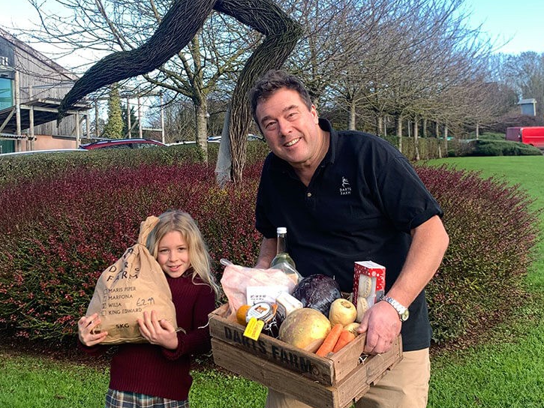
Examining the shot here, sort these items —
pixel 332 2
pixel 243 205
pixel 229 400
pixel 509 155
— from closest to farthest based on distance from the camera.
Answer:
pixel 229 400
pixel 243 205
pixel 332 2
pixel 509 155

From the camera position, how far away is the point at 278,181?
230 cm

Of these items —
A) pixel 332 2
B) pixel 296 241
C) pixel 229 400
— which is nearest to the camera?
pixel 296 241

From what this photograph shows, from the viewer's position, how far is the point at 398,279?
1819 millimetres

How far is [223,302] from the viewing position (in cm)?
404

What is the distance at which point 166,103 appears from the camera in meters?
14.2

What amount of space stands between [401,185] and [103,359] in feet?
11.9

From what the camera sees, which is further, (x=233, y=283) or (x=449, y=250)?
(x=449, y=250)

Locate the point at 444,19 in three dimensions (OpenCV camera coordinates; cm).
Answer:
(476, -511, 1513)

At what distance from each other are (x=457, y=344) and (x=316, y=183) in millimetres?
3506

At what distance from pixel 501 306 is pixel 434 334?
1.39 metres

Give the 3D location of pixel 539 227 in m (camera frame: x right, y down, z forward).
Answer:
(5.06, 0.45, 10.38)

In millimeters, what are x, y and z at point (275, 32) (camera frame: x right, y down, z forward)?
(40, -1931, 6105)

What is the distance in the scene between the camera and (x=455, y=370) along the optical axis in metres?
4.43

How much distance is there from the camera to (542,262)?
7955 millimetres

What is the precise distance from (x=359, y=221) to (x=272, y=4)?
4572 mm

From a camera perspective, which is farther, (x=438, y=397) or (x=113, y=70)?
(x=113, y=70)

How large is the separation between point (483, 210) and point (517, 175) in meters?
18.4

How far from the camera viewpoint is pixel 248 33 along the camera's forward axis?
411 inches

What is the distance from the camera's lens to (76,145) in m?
30.1

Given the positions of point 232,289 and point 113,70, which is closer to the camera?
point 232,289

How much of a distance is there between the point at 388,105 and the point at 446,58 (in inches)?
111

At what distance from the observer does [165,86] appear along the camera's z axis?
12485mm
